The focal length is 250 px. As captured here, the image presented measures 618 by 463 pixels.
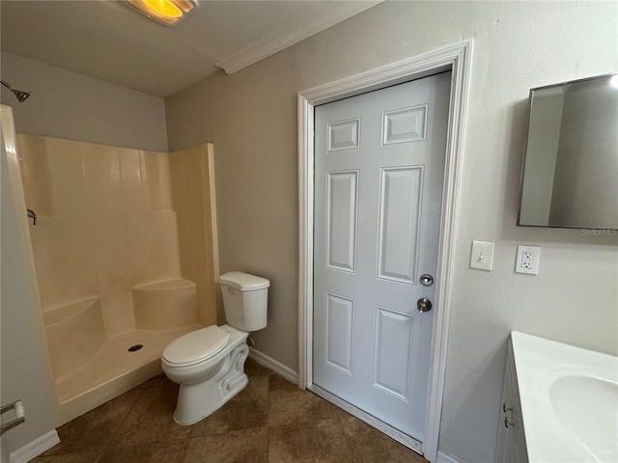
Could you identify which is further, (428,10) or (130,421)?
(130,421)

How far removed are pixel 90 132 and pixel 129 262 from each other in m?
1.15

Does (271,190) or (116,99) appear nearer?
(271,190)

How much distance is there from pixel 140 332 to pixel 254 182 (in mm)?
1776

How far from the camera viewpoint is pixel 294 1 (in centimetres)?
124

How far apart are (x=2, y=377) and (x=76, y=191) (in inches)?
52.7

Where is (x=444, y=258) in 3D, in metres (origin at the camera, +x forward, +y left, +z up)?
(1.11, -0.60, -0.12)

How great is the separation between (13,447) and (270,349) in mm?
1383

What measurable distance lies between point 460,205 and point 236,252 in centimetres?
160

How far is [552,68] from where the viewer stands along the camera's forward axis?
34.2 inches

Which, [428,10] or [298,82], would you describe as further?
[298,82]

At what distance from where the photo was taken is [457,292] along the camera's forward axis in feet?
3.71

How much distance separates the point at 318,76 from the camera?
142cm

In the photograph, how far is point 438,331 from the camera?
3.86 ft

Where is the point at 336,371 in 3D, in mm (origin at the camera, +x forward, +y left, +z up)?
(1681, -183, -933)

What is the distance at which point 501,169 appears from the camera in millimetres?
979

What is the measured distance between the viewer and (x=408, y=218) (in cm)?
128

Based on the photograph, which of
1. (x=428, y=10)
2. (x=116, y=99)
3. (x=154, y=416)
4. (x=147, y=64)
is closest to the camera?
(x=428, y=10)

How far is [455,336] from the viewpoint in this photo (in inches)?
45.6

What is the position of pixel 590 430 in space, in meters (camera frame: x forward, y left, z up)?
(0.68, -0.76, -0.54)

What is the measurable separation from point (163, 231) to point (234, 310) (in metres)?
1.25

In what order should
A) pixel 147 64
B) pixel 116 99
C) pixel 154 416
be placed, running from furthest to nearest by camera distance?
pixel 116 99
pixel 147 64
pixel 154 416

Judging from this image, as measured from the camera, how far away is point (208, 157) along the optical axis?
2041 mm
